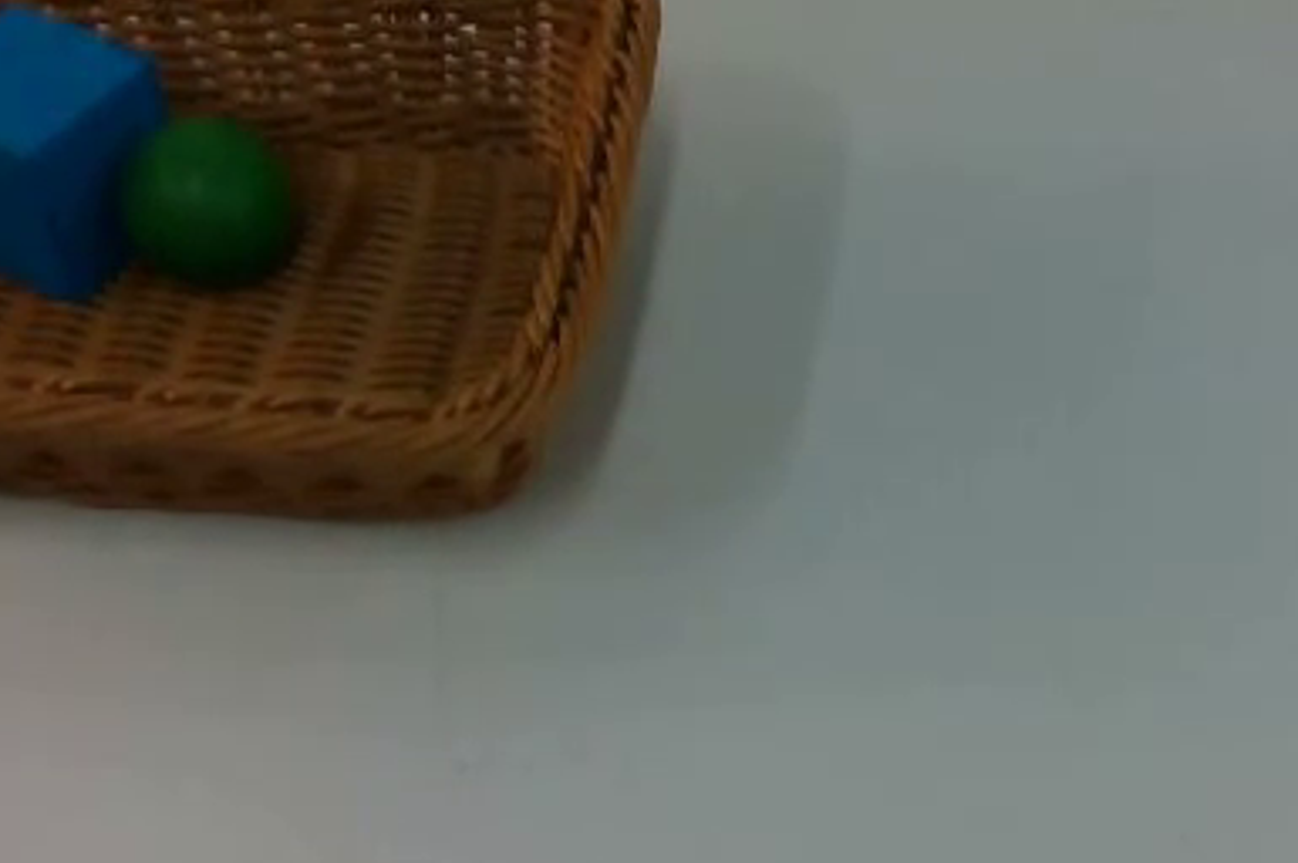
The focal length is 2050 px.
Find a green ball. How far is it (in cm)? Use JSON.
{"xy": [203, 193], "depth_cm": 54.6}
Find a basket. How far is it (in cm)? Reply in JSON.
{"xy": [450, 82], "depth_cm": 59.8}
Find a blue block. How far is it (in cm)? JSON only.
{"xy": [15, 126], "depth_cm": 53.2}
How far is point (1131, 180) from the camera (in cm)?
61.3
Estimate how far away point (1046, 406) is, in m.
0.551
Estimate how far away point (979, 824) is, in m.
0.463
